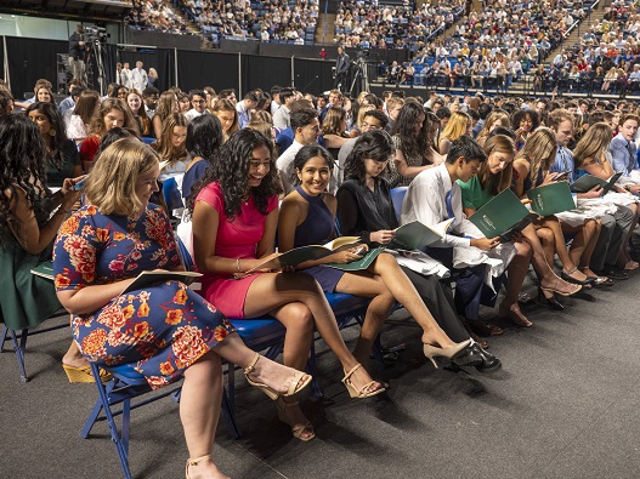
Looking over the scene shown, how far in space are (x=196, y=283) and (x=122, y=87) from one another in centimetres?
539

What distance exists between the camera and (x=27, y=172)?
9.87 feet

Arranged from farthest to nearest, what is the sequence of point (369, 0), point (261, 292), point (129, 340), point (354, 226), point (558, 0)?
point (369, 0)
point (558, 0)
point (354, 226)
point (261, 292)
point (129, 340)

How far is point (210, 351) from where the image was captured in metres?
2.21

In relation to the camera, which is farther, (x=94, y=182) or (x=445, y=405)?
(x=445, y=405)

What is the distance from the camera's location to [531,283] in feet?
15.6

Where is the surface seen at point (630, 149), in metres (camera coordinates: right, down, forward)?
(3.04, -0.88, 5.45)

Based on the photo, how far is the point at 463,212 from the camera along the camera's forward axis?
12.8 ft

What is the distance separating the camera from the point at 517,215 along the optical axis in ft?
10.9

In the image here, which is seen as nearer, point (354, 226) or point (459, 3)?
point (354, 226)

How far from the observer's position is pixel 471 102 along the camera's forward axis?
8.51m

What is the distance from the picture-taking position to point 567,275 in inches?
172

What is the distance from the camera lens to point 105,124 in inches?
199

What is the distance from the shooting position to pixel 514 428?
2.67 m

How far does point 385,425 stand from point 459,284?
3.74ft

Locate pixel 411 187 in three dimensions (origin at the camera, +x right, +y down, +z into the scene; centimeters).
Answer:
(56, -32, 356)

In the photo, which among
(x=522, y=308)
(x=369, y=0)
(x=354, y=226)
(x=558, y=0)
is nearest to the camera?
(x=354, y=226)

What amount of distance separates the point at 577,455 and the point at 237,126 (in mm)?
4828

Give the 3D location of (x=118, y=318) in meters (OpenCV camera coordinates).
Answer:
(-0.71, 0.28, 2.17)

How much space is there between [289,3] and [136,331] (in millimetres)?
26675

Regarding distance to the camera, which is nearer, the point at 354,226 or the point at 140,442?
the point at 140,442

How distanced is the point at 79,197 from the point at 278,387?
1599 mm

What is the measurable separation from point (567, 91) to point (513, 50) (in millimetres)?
3561
